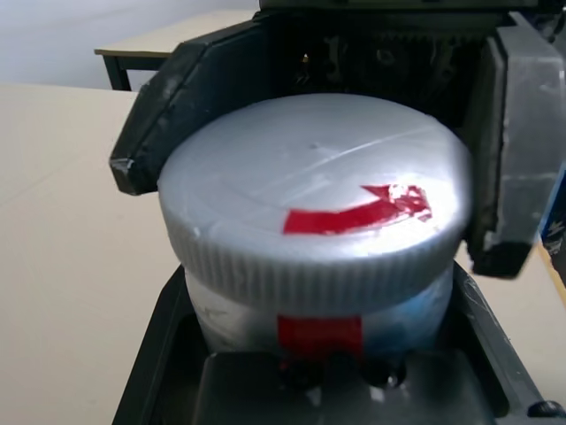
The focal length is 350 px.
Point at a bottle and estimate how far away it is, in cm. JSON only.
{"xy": [311, 321], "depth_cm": 5.9}
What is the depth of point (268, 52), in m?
0.12
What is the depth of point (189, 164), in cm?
7.3
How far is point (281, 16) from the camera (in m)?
0.12
